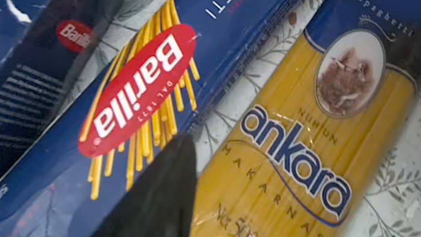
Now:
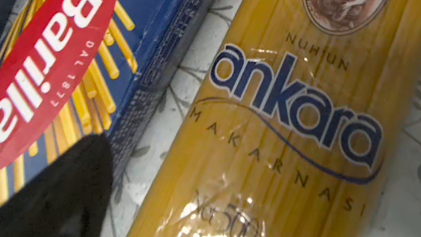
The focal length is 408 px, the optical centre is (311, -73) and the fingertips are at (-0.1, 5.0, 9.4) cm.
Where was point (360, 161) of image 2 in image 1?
[332, 210]
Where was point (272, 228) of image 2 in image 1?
out of view
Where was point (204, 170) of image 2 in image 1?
[226, 190]
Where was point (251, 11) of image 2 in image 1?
[277, 85]
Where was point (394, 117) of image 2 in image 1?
[360, 186]
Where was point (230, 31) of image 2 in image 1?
[259, 96]
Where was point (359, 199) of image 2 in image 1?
[327, 236]
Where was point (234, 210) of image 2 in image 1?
[242, 223]
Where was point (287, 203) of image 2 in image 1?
[278, 226]
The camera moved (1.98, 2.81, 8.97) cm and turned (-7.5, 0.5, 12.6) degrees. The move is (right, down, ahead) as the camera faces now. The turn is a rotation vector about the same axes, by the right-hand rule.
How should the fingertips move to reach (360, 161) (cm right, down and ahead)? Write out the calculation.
Same point in image 1: (332, 210)
Lens distortion: small, but non-square pixels can throw off triangulation
Estimated depth ≈ 15.7 cm
Right of the camera ≈ 1.9 cm
Down from the camera ≈ 8.5 cm
Offset = (right, down, depth) - fingertips = (1.9, 8.5, 15.7) - (-0.1, 5.0, 9.4) = (2.0, 3.5, 6.3) cm
Is that point where the fingertips would close? no
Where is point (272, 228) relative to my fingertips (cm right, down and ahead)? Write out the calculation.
Same point in image 1: out of view, so can't triangulate
Estimated depth ≈ 14.9 cm
Right of the camera ≈ -1.4 cm
Down from the camera ≈ 10.4 cm
Offset = (right, down, depth) - fingertips = (-1.4, 10.4, 14.9) - (-0.1, 5.0, 9.4) = (-1.3, 5.4, 5.5) cm
Is that point where the fingertips would close? no
